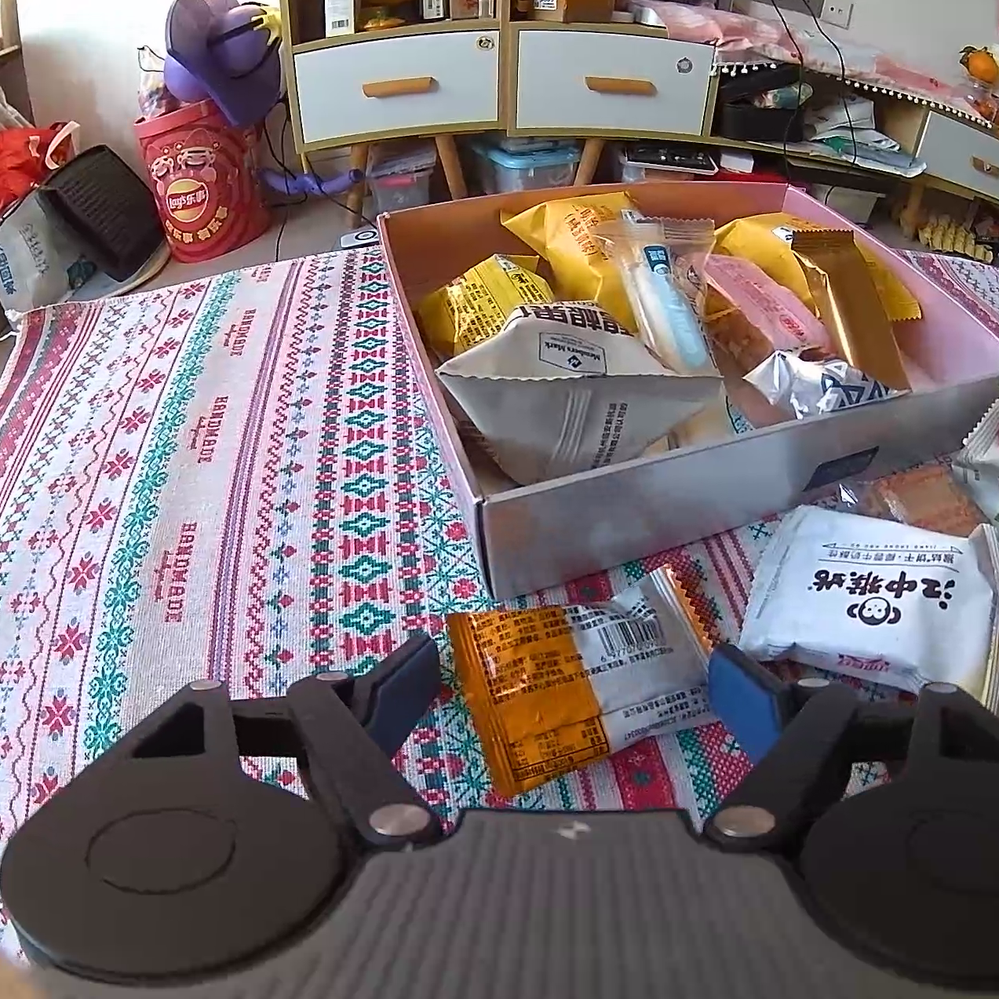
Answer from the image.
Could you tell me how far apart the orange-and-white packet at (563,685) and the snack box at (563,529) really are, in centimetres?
4.1 centimetres

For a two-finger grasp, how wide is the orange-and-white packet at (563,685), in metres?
0.041 metres

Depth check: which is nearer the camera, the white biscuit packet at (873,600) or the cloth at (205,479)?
The white biscuit packet

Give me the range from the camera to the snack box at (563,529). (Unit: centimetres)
15.5 centimetres

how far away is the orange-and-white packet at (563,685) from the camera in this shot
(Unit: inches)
5.7 inches

